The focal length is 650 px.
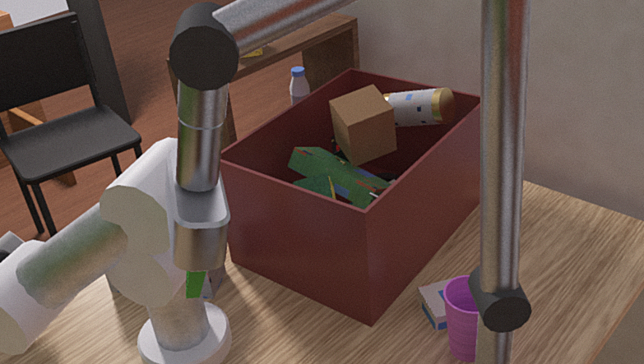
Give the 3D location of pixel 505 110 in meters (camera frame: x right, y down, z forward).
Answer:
(0.174, -0.068, 0.613)

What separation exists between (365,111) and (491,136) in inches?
17.84

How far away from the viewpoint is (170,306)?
90.1cm

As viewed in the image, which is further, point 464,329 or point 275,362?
point 275,362

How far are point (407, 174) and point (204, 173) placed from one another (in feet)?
1.383

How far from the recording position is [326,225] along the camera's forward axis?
37.37 inches

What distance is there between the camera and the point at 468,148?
1128 mm

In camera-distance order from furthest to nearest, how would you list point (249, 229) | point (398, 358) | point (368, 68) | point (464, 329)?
point (368, 68), point (249, 229), point (398, 358), point (464, 329)

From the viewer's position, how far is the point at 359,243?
924 millimetres

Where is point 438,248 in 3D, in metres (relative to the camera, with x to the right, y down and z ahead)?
(0.206, 0.118, 1.145)

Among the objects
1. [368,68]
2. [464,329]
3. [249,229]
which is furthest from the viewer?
[368,68]

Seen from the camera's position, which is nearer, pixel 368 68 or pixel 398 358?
pixel 398 358

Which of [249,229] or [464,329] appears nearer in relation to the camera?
[464,329]

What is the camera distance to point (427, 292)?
3.340 ft

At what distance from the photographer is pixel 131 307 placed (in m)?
1.086

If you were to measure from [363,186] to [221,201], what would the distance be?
480 millimetres

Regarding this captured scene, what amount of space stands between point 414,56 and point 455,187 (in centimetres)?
40.3

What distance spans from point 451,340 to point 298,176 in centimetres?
46.3

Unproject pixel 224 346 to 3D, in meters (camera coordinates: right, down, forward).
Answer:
(-0.145, 0.246, 0.966)

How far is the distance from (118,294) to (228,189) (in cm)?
27.5

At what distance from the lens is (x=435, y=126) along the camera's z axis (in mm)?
1240

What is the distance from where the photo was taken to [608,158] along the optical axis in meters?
1.212

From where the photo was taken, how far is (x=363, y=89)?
3.646ft
